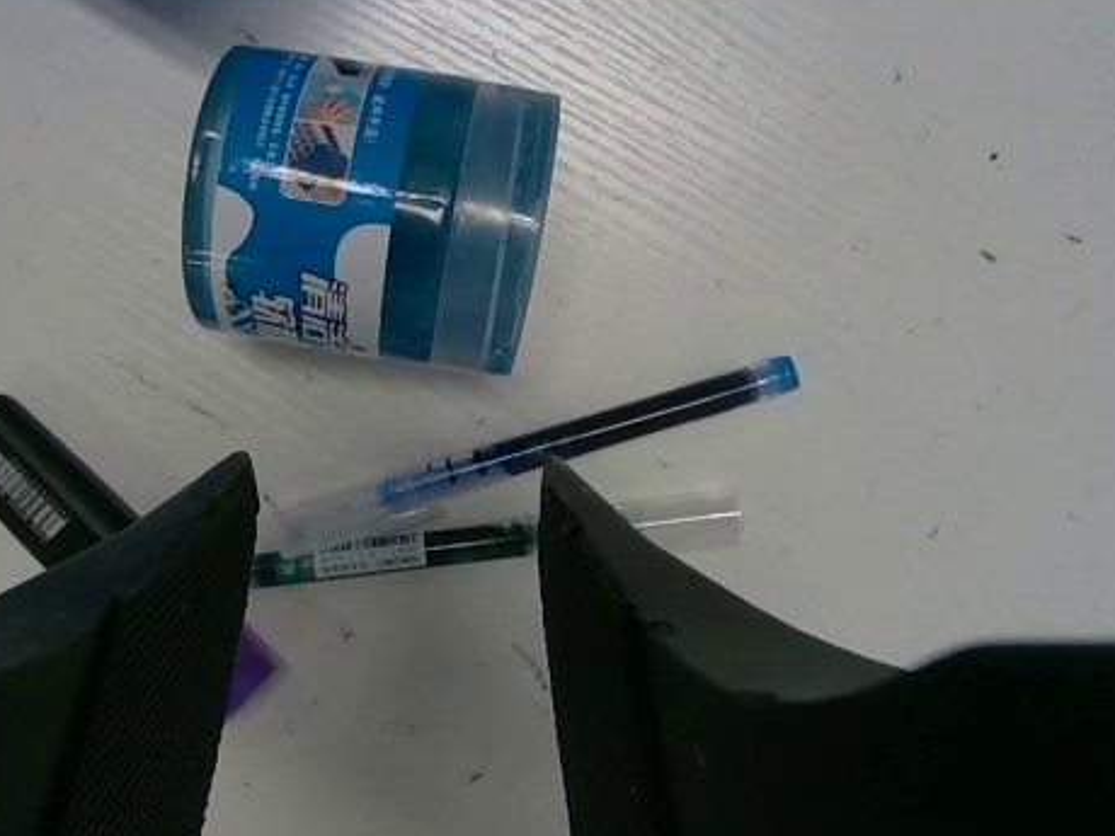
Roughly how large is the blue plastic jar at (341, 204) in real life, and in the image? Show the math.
Actual size ≈ 6.9 cm
Edge pixels: (186, 180), (538, 236)
Size in the image = √((538 − 186)² + (236 − 180)²) = 356 px
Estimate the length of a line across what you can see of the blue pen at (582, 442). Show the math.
Actual size ≈ 14.3 cm
Edge pixels: (285, 536), (798, 374)
Size in the image = √((798 − 285)² + (536 − 374)²) = 538 px
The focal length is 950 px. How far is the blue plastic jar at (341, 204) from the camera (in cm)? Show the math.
Distance from the camera = focal length × actual size / size in the image = 950 × 6.9 / 356 = 18.4 cm
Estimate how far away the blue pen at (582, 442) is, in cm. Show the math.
Distance from the camera = focal length × actual size / size in the image = 950 × 14.3 / 538 = 25.3 cm
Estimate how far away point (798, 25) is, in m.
0.235
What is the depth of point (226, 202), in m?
0.184
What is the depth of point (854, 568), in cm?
25.4
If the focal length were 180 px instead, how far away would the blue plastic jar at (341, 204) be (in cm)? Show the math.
Distance from the camera = focal length × actual size / size in the image = 180 × 6.9 / 356 = 3.5 cm
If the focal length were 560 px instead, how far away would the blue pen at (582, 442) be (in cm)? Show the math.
Distance from the camera = focal length × actual size / size in the image = 560 × 14.3 / 538 = 14.9 cm
